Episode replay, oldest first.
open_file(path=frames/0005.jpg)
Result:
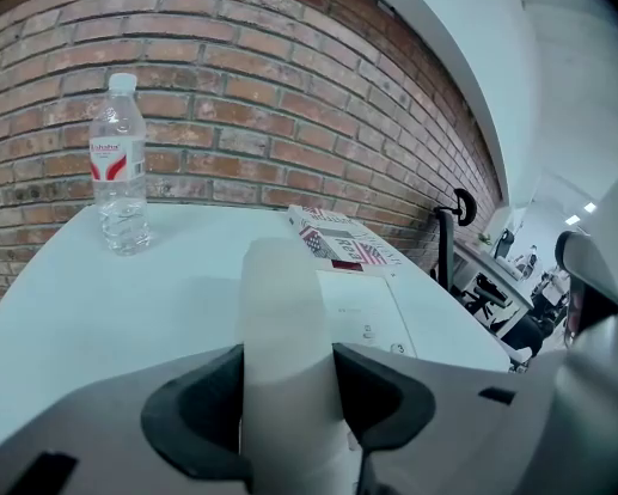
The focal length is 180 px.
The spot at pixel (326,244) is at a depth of 32.1 centimetres.
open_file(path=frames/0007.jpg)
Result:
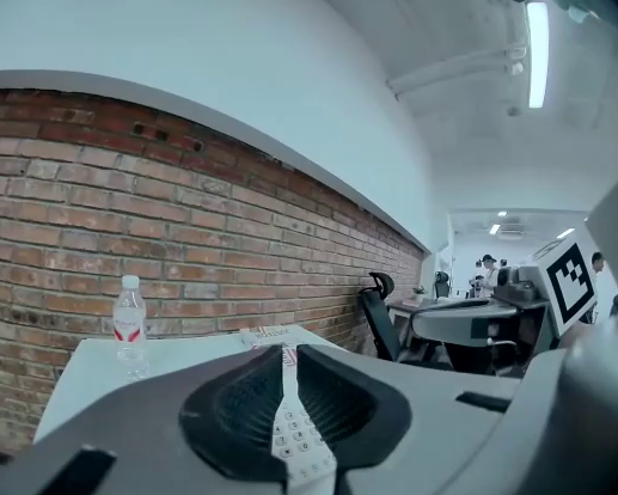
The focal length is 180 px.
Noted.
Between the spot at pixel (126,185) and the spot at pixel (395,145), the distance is 169.9 centimetres.
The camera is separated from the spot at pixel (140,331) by 23.2 centimetres.
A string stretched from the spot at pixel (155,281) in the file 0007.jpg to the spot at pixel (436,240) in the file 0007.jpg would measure 349.4 centimetres.
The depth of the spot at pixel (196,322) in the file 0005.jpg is 15.4 centimetres.
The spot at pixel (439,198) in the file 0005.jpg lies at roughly 89.5 centimetres from the camera.
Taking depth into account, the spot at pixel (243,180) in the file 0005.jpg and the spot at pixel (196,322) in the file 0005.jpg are 35.6 centimetres apart.
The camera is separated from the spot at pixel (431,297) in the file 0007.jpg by 247.9 centimetres.
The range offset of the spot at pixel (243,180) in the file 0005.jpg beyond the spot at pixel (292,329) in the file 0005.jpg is 32.2 centimetres.
